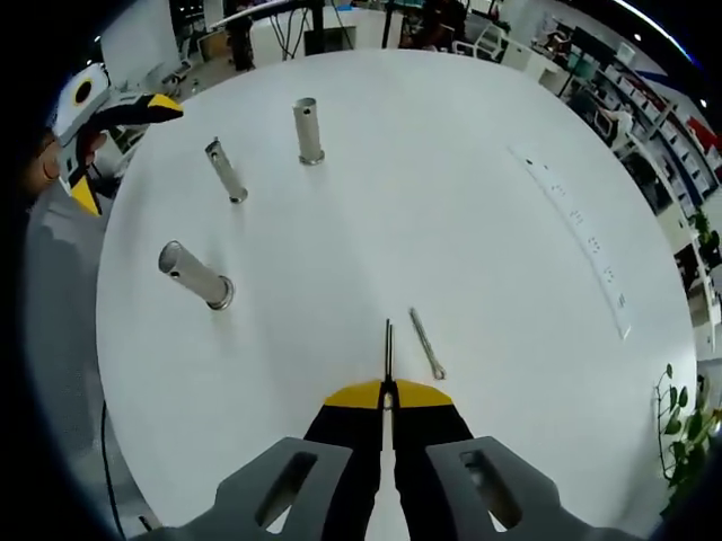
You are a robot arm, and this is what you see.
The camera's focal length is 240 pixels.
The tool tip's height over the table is 1.8 cm.
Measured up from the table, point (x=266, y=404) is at 0.0 cm.
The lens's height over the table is 15.6 cm.
